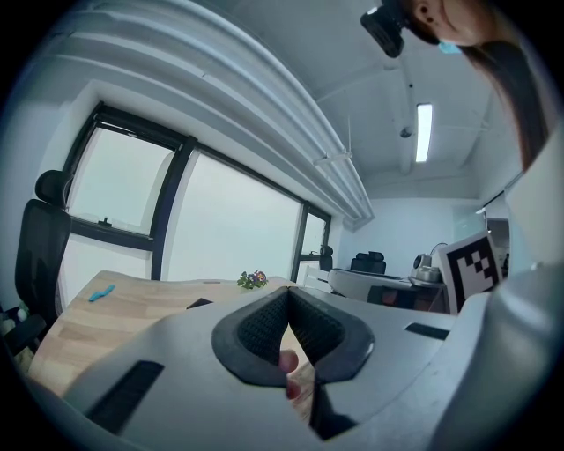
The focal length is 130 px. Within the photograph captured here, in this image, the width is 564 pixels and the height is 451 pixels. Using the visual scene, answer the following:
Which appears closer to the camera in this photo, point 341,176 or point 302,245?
point 341,176

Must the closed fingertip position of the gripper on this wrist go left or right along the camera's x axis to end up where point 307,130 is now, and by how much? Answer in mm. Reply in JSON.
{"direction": "right", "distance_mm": 180}

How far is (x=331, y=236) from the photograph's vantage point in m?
2.549

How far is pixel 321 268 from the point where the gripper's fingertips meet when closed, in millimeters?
1698

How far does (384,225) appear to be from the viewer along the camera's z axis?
268.9 cm

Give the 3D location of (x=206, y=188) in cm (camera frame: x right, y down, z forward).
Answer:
(-69.3, -31.2, 106.3)

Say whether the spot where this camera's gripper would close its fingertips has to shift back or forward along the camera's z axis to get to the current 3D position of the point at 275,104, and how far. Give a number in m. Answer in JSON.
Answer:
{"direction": "forward", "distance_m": 0.625}

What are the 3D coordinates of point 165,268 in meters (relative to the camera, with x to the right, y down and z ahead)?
(-0.962, 0.358, 0.828)

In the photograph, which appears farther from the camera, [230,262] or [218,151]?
[230,262]

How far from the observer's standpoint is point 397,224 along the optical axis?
2.499 m

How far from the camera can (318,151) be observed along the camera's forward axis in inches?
46.08

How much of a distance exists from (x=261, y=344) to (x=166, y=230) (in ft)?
3.938

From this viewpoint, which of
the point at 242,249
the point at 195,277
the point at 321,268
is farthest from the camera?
the point at 321,268

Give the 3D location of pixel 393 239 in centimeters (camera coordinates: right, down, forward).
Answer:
(245.5, 34.4, 249.7)

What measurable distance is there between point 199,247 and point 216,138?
92.1 cm

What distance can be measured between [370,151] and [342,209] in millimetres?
1520

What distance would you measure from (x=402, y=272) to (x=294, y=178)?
2965 mm

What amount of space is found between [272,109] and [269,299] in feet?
3.600

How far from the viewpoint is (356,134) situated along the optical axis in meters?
2.087

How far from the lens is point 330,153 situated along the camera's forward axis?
3.876ft

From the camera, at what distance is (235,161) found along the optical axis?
118.5 centimetres

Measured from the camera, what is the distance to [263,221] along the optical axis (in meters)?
1.538

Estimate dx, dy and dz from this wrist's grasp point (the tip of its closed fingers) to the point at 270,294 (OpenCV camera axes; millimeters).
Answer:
(-19, 1, -16)

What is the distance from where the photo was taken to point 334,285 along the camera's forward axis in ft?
0.507

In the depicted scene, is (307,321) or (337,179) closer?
(307,321)

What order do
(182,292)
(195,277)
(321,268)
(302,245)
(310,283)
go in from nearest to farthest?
(182,292) < (195,277) < (310,283) < (321,268) < (302,245)

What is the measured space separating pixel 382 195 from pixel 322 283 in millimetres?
2846
